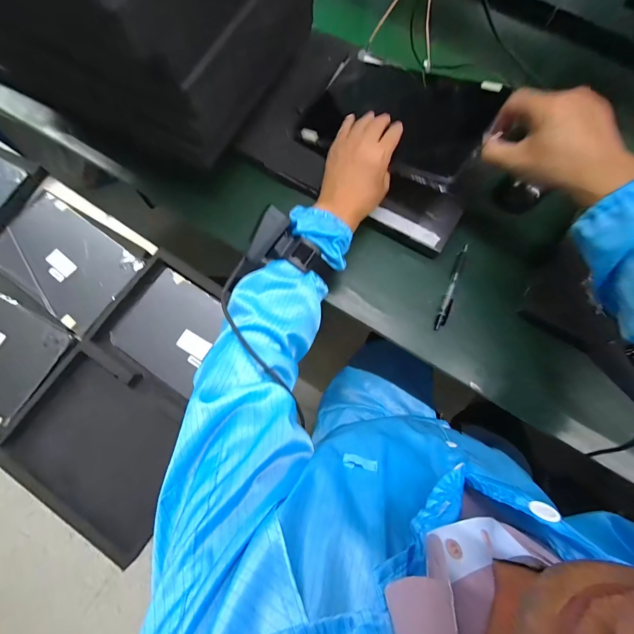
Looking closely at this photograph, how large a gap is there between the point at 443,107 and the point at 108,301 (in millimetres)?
675

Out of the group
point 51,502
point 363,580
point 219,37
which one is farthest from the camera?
point 51,502

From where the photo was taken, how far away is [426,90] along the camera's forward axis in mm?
503

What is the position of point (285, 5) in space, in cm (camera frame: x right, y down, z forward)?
(-3.9, -38.6, 35.8)

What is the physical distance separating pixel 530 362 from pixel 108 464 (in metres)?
0.69

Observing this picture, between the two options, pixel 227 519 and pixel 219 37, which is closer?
pixel 227 519

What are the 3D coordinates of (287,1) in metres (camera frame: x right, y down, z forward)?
(-0.037, -0.389, 0.357)

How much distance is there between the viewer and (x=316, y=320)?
357mm

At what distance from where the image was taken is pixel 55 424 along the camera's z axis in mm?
476

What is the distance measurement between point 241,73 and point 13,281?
0.54 m

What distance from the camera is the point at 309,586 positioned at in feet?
0.51

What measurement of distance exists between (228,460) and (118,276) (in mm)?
460

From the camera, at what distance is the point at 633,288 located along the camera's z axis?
0.28 m

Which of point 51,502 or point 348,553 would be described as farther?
point 51,502

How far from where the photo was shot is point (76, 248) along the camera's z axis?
537mm

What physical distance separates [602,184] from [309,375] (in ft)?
3.49

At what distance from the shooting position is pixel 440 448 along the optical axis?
384mm

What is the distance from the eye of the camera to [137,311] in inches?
20.91

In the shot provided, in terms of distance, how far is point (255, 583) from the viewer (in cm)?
15.0

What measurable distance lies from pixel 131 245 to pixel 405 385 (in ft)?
2.04

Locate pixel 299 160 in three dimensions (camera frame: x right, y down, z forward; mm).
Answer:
(-27, -241, 443)

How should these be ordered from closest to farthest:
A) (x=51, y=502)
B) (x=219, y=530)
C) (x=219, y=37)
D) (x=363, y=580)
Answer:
(x=363, y=580) < (x=219, y=530) < (x=219, y=37) < (x=51, y=502)

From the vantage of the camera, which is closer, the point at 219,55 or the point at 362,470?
the point at 362,470
